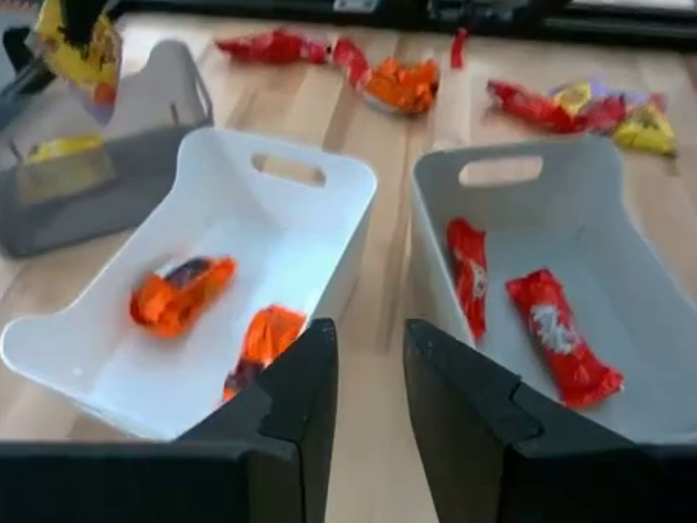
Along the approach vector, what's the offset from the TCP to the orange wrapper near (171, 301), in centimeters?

17.8cm

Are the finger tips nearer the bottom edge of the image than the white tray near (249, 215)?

yes

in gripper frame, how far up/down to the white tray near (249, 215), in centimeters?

4.8cm down

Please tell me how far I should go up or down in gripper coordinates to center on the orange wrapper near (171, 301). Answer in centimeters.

7.6cm down

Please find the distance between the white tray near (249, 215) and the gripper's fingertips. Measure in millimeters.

284mm

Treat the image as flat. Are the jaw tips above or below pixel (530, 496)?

above

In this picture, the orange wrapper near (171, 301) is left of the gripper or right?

left

